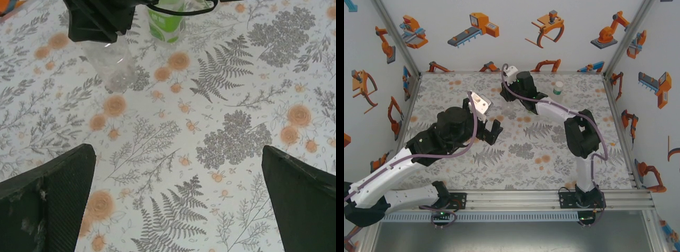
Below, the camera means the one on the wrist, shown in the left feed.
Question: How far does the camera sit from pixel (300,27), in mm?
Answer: 522 millimeters

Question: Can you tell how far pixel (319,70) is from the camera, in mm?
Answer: 491 millimeters

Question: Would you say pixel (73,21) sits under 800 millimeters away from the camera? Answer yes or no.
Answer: Yes

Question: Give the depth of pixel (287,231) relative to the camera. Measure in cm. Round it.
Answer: 12 centimeters

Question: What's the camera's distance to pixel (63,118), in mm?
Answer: 501 millimeters

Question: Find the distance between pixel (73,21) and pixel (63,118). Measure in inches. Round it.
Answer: 9 inches

